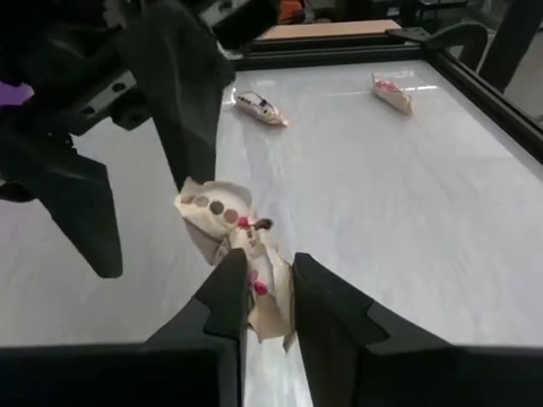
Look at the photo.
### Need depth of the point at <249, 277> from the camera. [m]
0.095 meters.

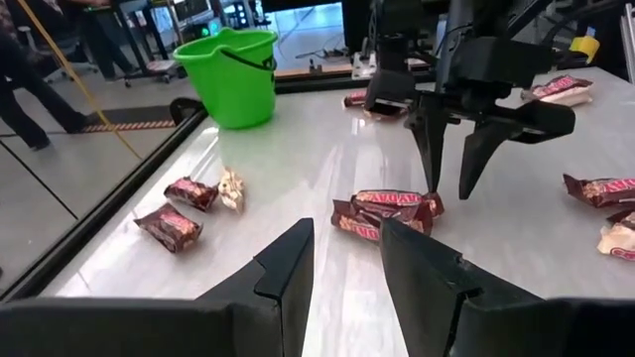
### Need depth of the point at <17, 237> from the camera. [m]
1.762 meters.

